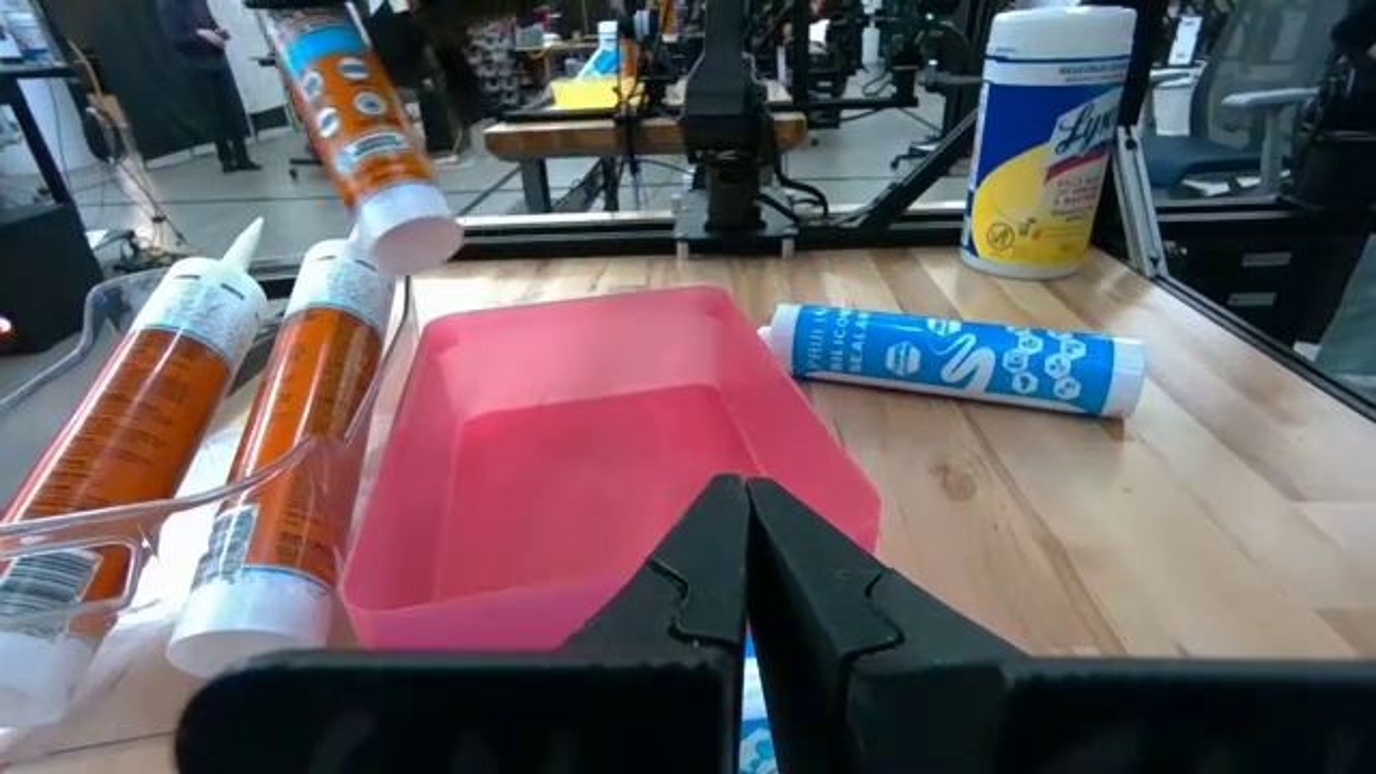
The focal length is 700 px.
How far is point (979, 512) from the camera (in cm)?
35.1
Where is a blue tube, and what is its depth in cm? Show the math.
Location: (957, 364)
Edges: (946, 396), (957, 319)
Size in pixels = √((957 − 946)² + (396 − 319)²) = 78 px
True size ≈ 4.9 cm
Depth = focal length × true size ÷ size in pixels = 700 × 4.9 ÷ 78 = 44.0 cm
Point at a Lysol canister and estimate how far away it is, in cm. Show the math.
Location: (1048, 138)
Edges: (976, 128), (1110, 150)
Size in pixels = √((1110 − 976)² + (150 − 128)²) = 136 px
True size ≈ 11.0 cm
Depth = focal length × true size ÷ size in pixels = 700 × 11.0 ÷ 136 = 56.6 cm
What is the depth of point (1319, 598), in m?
0.294
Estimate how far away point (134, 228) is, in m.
3.541
